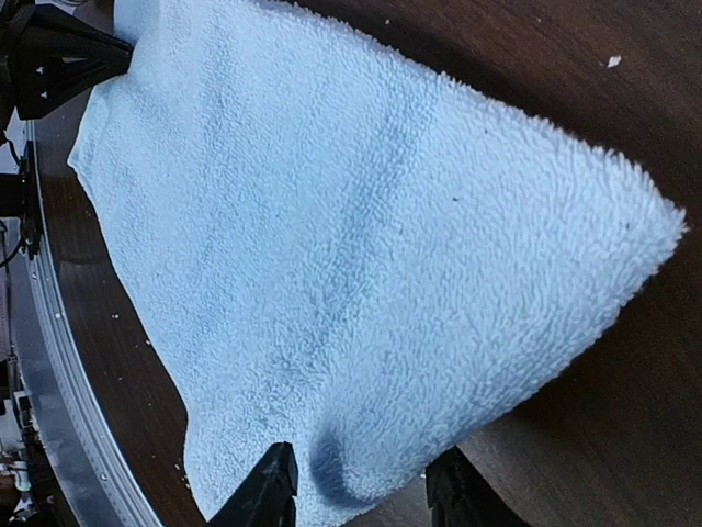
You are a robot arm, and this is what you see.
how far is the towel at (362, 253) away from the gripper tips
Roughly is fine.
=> 0.06m
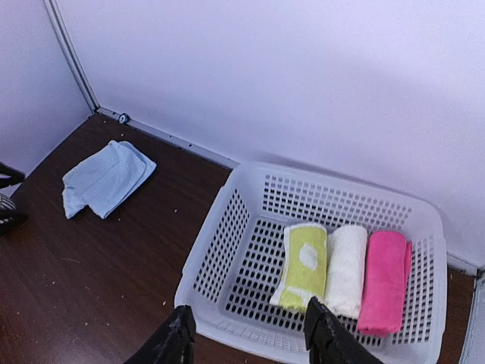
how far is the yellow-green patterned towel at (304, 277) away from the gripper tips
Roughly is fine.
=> 0.26m
